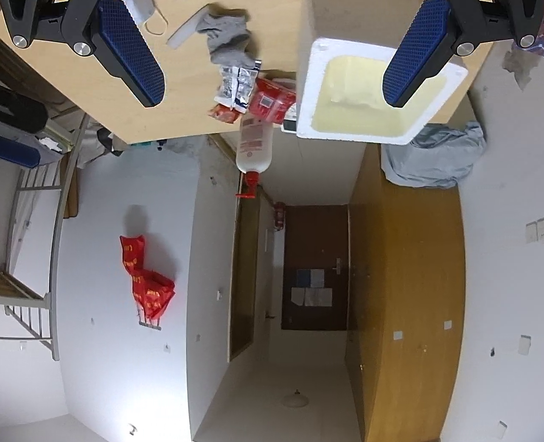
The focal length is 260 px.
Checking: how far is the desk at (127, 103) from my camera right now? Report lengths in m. 0.51
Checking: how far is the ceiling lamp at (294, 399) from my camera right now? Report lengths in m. 2.35
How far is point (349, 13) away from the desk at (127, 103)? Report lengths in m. 0.54
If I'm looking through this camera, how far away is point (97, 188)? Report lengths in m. 1.99
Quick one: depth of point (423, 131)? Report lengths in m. 1.12
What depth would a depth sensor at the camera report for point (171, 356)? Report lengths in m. 1.57
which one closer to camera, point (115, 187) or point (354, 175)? point (115, 187)
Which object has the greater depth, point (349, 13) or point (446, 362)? point (446, 362)
